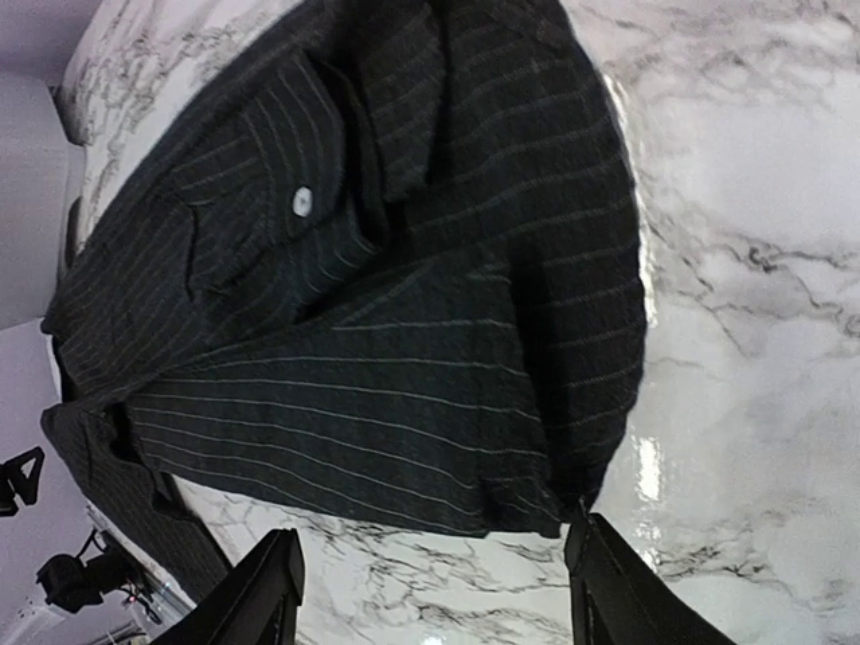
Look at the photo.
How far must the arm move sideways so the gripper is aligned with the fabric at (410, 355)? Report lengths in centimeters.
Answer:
Taken left-right from the claw, the fabric at (410, 355) is located 0.3 centimeters to the left.
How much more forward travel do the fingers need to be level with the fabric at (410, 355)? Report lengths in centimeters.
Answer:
The remaining forward travel before the fingers are even with the fabric at (410, 355) is 7.0 centimeters.
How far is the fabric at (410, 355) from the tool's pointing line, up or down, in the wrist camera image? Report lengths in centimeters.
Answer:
The up/down offset of the fabric at (410, 355) from the tool axis, in the gripper's frame, is 1.1 centimeters up.
